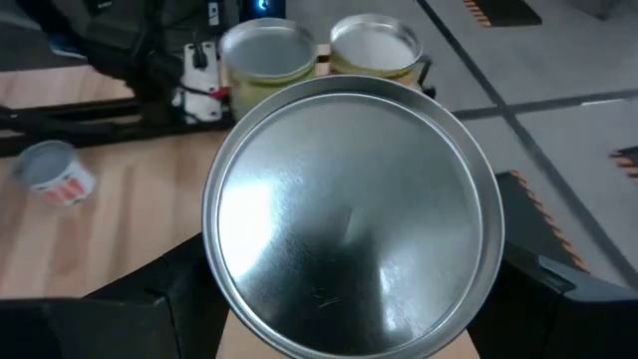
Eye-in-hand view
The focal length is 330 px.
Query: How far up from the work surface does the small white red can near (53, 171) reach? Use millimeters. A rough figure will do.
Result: About 57 mm.
